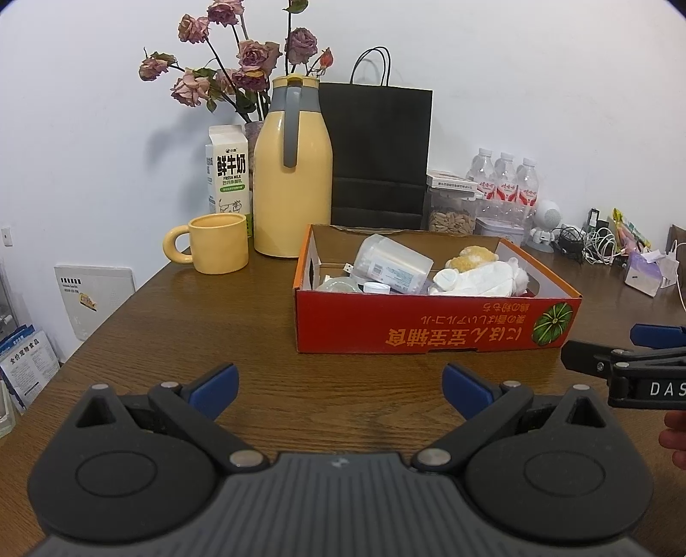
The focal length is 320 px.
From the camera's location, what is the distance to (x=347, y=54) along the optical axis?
0.594 m

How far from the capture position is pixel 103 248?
0.814 m

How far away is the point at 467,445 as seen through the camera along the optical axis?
0.063 m

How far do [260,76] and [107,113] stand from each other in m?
0.580

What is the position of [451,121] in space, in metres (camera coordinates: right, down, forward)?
(0.262, -0.393, 0.655)

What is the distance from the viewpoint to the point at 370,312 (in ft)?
0.943

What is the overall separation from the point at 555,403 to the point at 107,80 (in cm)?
109.9

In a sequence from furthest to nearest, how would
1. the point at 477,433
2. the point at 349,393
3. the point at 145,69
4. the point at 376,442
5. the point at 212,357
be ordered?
1. the point at 145,69
2. the point at 212,357
3. the point at 349,393
4. the point at 376,442
5. the point at 477,433

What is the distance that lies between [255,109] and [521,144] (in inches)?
25.21

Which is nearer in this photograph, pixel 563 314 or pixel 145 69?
pixel 563 314

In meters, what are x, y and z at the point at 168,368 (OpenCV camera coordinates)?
(-0.168, 0.079, 0.272)

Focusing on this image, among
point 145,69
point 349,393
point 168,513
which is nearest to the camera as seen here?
point 168,513

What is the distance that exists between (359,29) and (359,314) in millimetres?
680

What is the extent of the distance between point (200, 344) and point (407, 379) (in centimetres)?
21.2

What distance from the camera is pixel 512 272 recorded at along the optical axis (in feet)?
1.147

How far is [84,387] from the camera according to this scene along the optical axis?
0.736 ft

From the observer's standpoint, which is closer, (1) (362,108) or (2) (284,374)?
(2) (284,374)

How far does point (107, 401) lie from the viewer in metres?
0.071

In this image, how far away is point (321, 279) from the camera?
1.535ft

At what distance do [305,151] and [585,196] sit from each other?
2.621 ft

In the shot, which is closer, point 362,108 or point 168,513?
point 168,513

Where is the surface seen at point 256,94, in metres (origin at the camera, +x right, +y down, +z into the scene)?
(-0.165, -0.378, 0.532)

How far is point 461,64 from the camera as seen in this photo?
0.587 meters
